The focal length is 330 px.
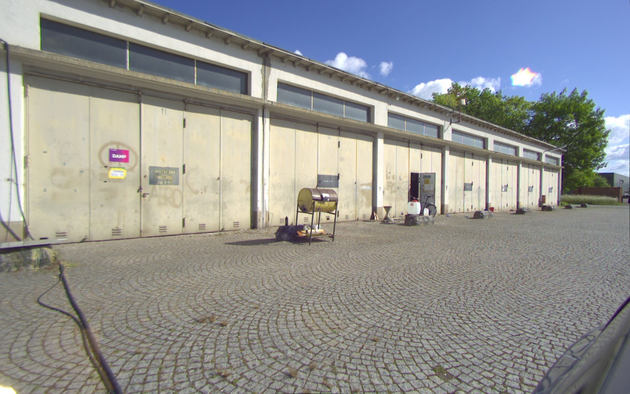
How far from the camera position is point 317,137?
1211cm

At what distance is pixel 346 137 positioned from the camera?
43.0 feet

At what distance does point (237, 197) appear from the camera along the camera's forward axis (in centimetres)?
1007

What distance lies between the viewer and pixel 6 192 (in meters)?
6.60

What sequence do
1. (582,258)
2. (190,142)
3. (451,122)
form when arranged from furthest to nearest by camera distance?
1. (451,122)
2. (190,142)
3. (582,258)

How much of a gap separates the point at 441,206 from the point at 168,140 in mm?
14568

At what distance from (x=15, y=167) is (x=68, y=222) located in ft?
4.81

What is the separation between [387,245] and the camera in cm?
810

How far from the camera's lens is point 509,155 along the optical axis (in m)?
23.9

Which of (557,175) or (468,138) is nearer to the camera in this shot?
(468,138)

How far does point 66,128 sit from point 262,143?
5.01 metres

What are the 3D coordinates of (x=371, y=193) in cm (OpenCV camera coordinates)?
(266, 1, 1419)

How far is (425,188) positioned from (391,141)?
3216 mm

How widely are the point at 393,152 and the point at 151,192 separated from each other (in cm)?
1058

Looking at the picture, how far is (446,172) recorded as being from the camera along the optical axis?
18.1m

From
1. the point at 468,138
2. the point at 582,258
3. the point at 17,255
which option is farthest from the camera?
the point at 468,138

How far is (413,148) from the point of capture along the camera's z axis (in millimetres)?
16145

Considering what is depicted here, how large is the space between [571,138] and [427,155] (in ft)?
94.7

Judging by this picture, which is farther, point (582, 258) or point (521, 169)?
point (521, 169)

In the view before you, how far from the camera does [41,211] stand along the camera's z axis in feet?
23.1

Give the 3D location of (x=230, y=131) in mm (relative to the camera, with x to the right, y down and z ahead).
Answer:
(-2435, -1805, 9888)

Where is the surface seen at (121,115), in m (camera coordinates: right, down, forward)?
(-4.65, -1.84, 8.00)

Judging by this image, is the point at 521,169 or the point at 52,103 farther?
the point at 521,169
